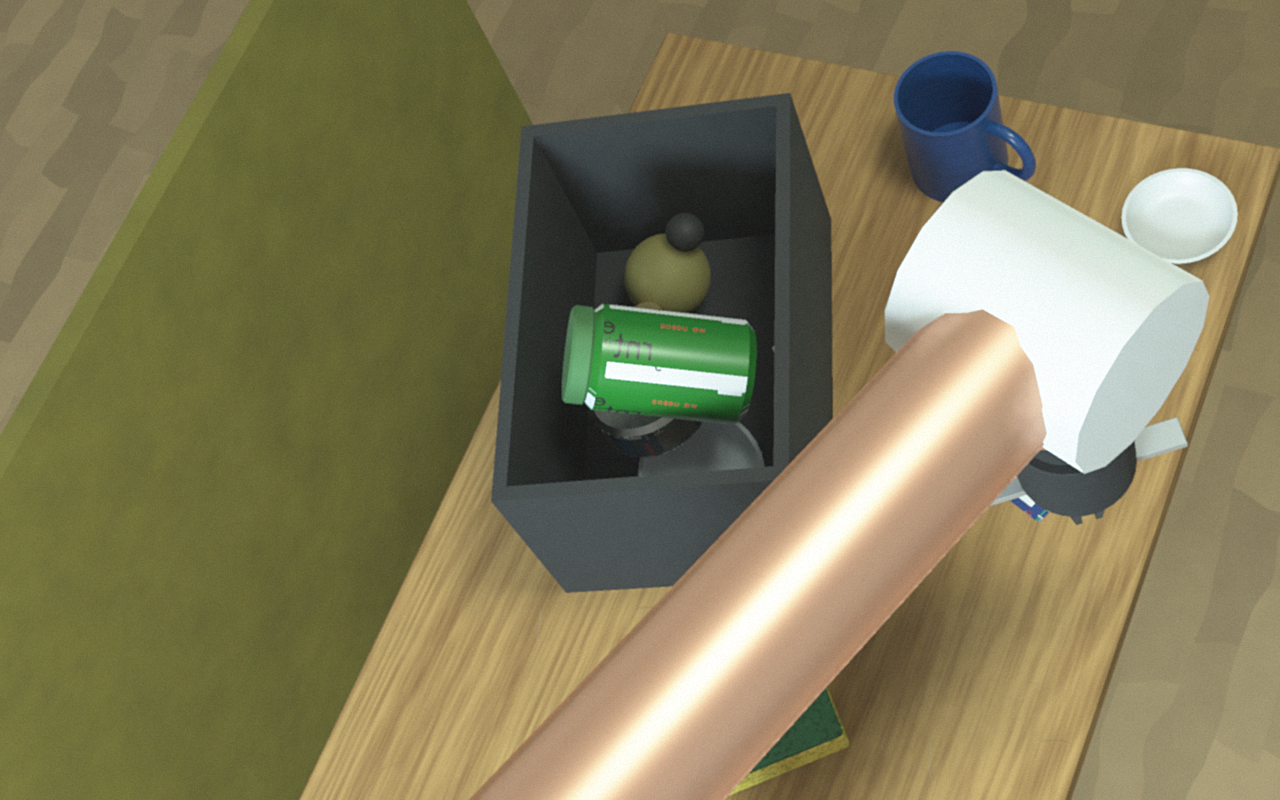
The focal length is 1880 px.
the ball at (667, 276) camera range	1.41 meters.
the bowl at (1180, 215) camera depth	1.39 meters.
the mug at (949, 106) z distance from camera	1.46 meters.
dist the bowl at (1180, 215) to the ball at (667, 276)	0.38 meters.
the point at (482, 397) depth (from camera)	1.93 meters.
